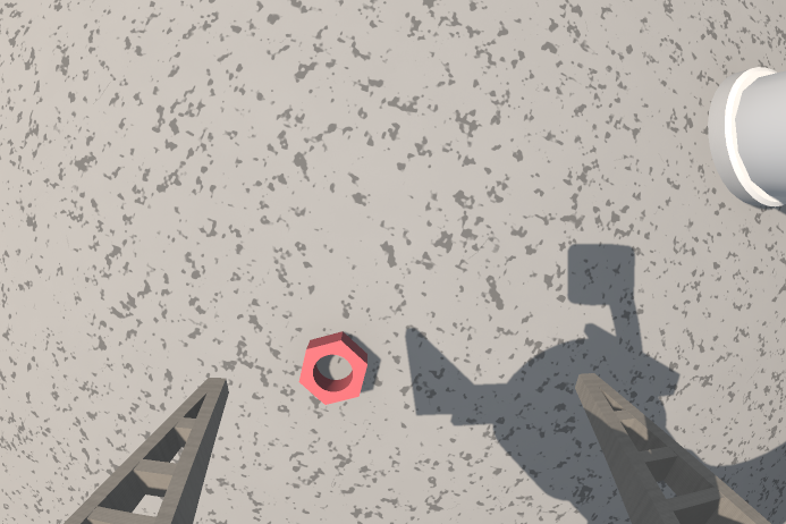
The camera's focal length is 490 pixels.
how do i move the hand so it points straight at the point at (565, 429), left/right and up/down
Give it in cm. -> right 11 and down 13
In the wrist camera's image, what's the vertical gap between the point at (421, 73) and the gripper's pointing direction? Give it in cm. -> up 6
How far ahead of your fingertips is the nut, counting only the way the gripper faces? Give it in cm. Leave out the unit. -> 10
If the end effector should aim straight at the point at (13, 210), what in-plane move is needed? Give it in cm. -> left 24 and up 0
